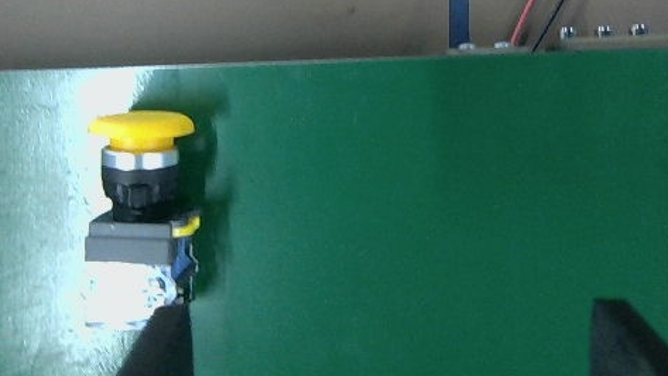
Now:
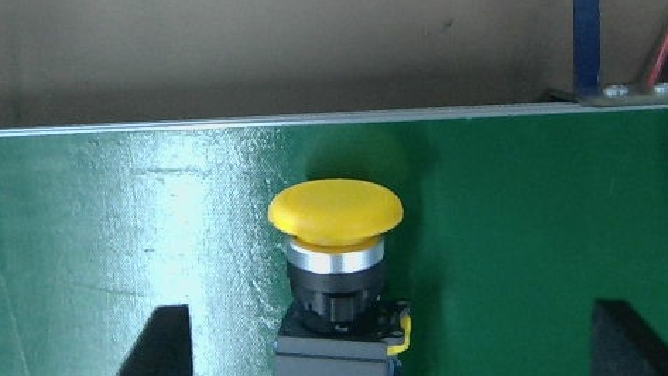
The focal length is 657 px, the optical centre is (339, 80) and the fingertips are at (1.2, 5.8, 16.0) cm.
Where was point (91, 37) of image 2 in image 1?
[49, 10]
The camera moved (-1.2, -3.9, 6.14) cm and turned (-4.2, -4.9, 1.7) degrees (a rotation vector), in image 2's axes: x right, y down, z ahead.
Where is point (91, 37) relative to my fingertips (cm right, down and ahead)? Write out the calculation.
In image 1: (49, 10)
Lens distortion: small
Without the rotation = (49, 10) rotated by (4.2, 4.9, -1.7) degrees = (109, -28)
Disparity in y = -28 - 37 = -65 px
Pixels from centre = -28 - 80 = -108 px
Depth = (focal length × move down - pixels from centre × move ahead) / disparity = (657 × (-3.9) - (-108) × 6.14) / (-65) = (-2562.3 - (-663.12)) / (-65) = -1899.18 / (-65) = 29.2 cm
Right of the camera = (x - centre x) × depth / focal length = (91 - 339) × 29.2 / 657 = -11.0 cm
Down from the camera = (y - centre y) × depth / focal length = (37 - 80) × 29.2 / 657 = -1.9 cm
Offset = (right, down, depth) - fingertips = (-11.0, -1.9, 29.2) - (1.2, 5.8, 16.0) = (-12.2, -7.7, 13.2) cm
Between the fingers? no
